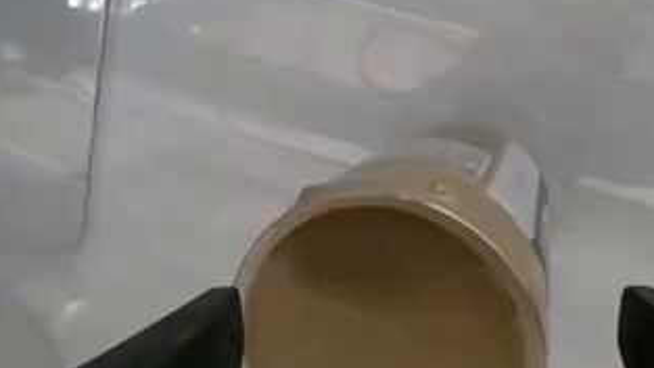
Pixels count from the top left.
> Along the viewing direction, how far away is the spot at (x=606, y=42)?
Approximately 19.8 centimetres.
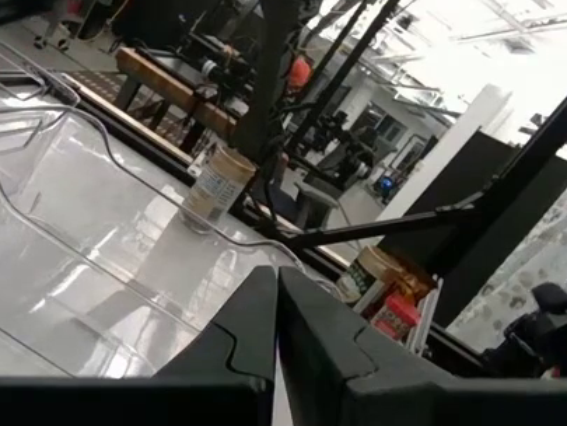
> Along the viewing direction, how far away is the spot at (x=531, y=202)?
Approximately 214.8 centimetres.
